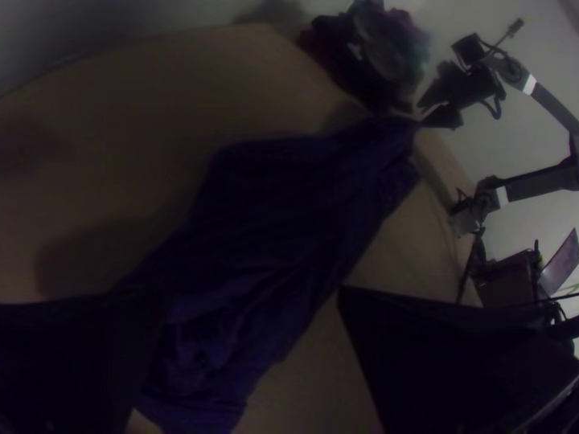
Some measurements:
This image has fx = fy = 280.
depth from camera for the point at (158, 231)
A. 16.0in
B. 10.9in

B

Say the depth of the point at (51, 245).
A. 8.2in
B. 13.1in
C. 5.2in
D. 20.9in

A

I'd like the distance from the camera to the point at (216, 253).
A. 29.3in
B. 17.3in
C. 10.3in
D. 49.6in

C

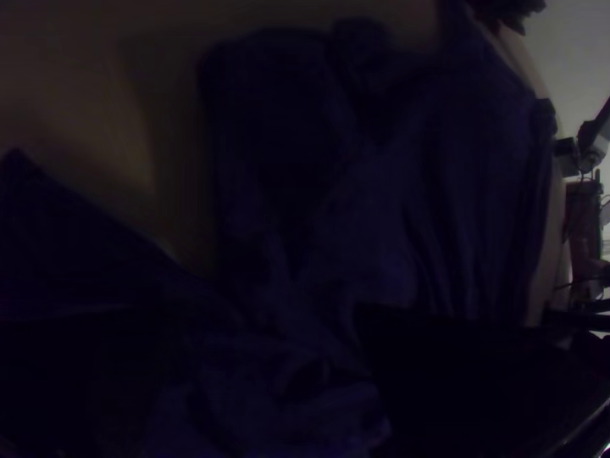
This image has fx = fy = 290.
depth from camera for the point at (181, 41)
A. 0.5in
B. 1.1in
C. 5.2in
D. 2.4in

C

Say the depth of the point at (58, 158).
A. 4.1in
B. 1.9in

A

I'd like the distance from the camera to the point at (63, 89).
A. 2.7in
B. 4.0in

B

